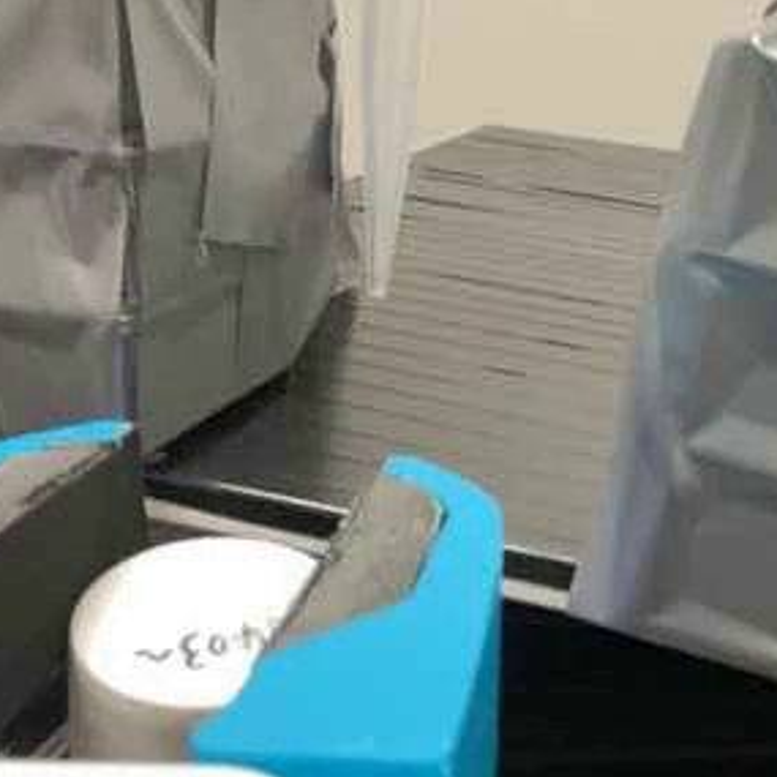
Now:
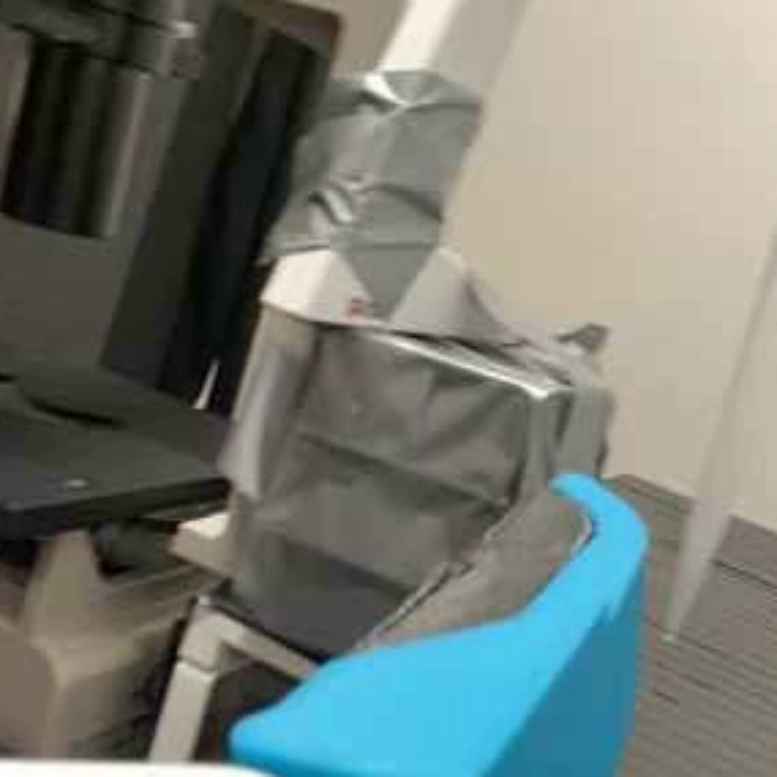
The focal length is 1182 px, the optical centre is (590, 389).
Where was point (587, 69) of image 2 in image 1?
out of view
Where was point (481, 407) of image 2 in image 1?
[34, 4]
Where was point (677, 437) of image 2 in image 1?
[553, 84]
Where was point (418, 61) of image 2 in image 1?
out of view
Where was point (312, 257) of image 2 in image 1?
out of view
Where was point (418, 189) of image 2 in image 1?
out of view
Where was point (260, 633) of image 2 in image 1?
out of view
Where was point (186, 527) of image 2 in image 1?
out of view
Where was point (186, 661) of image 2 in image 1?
out of view
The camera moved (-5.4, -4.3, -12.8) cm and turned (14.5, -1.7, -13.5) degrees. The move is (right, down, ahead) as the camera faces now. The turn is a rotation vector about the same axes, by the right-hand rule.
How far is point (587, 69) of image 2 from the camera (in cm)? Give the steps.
Same point in image 1: out of view, so can't triangulate
Estimated depth ≈ 113.4 cm
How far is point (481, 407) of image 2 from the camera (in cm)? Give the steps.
Same point in image 1: (34, 4)
Lens distortion: too large to triangulate
Estimated depth ≈ 38.4 cm
